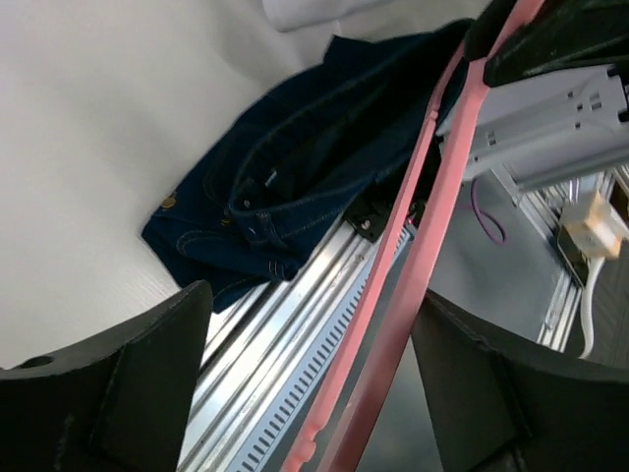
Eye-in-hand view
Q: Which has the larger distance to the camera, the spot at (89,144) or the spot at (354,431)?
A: the spot at (89,144)
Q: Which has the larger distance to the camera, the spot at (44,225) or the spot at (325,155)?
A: the spot at (325,155)
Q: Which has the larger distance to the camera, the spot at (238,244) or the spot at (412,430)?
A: the spot at (412,430)
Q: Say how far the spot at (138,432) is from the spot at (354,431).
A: 5.9 cm
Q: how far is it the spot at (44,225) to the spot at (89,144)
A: 10.5 cm
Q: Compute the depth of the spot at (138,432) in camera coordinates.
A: 8.3 cm
